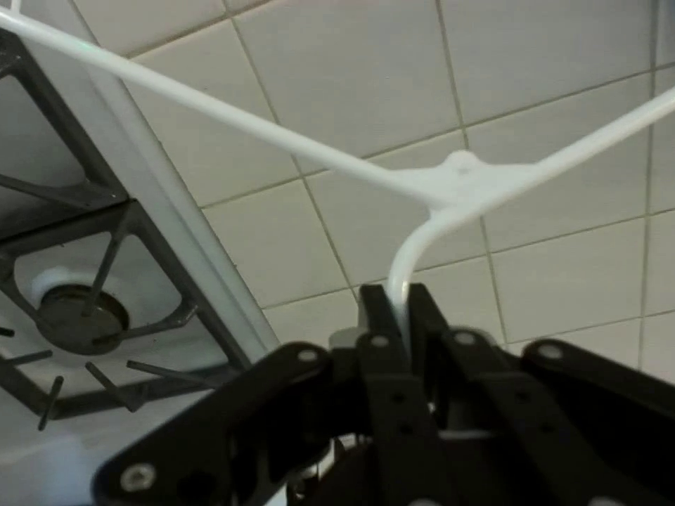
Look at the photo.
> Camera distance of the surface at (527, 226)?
Around 0.393 m.
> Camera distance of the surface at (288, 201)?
Around 0.375 m.
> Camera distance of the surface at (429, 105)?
Around 0.329 m.
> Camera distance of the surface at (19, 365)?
Around 0.502 m.
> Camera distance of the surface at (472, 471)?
Around 0.089 m.
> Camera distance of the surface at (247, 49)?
Around 0.303 m.
